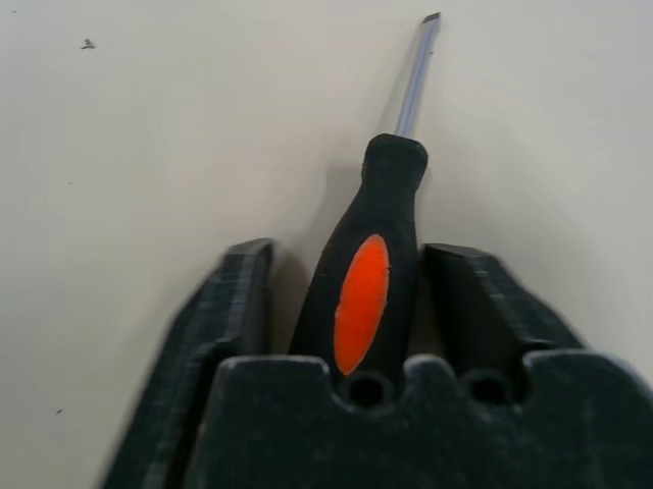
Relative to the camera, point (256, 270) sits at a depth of 3.3 in.
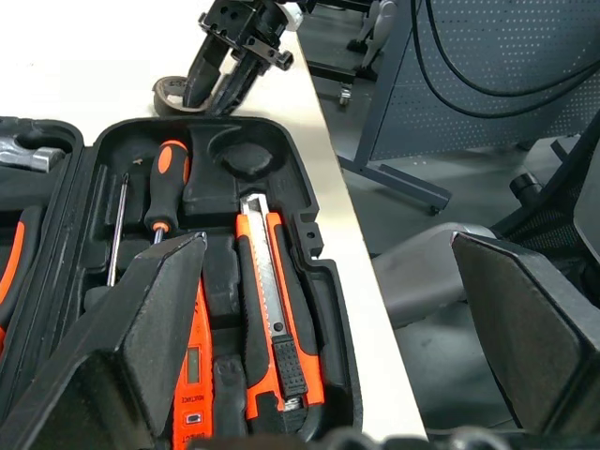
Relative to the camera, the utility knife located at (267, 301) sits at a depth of 7.8 in.
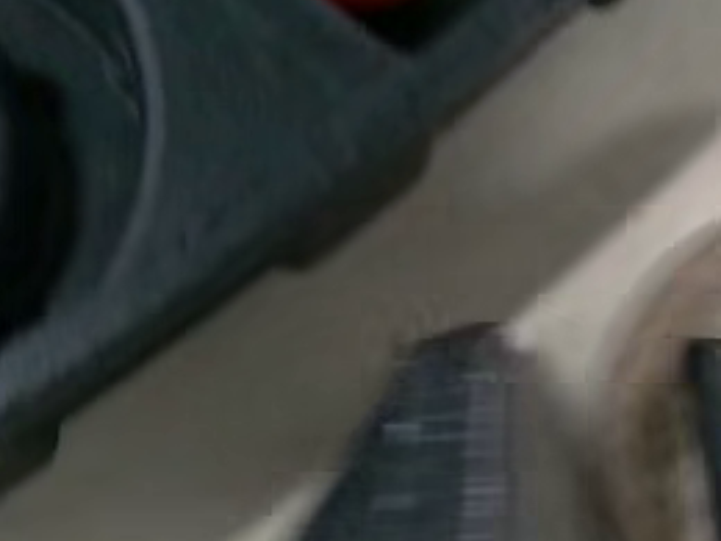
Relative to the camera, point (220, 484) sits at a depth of 4.2 in.
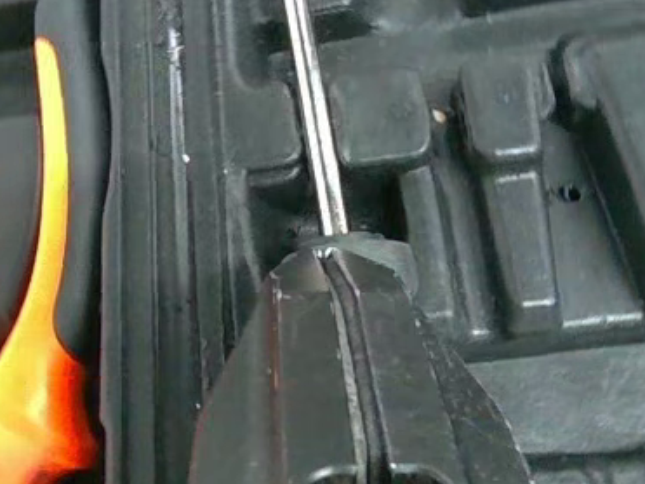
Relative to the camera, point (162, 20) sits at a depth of 4.9 in.
